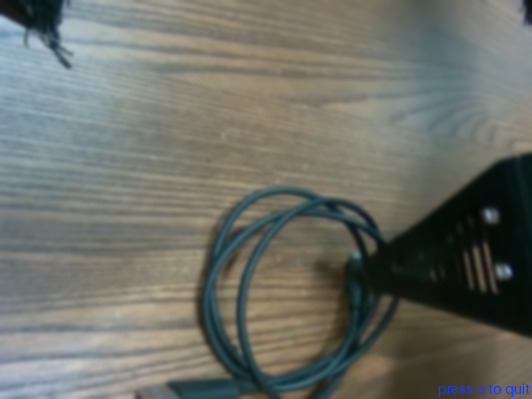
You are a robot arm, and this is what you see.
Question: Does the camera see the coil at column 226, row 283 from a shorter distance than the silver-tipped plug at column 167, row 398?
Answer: No

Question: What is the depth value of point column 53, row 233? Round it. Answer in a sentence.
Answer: The camera is separated from point column 53, row 233 by 19cm.

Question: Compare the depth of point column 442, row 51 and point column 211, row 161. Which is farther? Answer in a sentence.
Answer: As for point column 442, row 51 and point column 211, row 161, the farther away is point column 442, row 51.

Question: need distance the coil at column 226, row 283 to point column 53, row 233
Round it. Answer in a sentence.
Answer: The distance separating the coil at column 226, row 283 and point column 53, row 233 is roughly 8cm.

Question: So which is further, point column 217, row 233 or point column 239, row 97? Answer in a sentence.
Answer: Comparing point column 239, row 97 and point column 217, row 233, the more distant object is point column 239, row 97.

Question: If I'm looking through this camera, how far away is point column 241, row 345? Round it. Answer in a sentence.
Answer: Seen from the camera, point column 241, row 345 lies at a depth of 21cm.

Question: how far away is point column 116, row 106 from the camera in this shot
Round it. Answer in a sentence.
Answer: Relative to the camera, point column 116, row 106 sits at a depth of 22cm.

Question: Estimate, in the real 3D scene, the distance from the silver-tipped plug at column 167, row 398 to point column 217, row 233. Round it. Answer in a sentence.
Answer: Going straight from the silver-tipped plug at column 167, row 398 to point column 217, row 233 covers 8cm.

